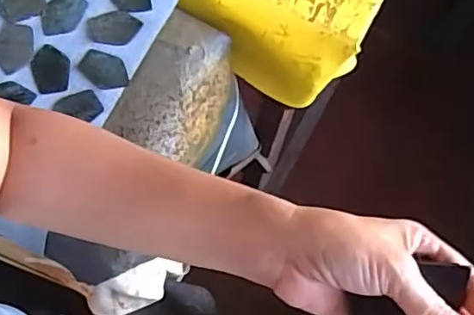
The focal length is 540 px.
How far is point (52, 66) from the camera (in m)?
0.553
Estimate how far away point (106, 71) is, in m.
0.554
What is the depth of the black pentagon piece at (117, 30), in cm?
56.6
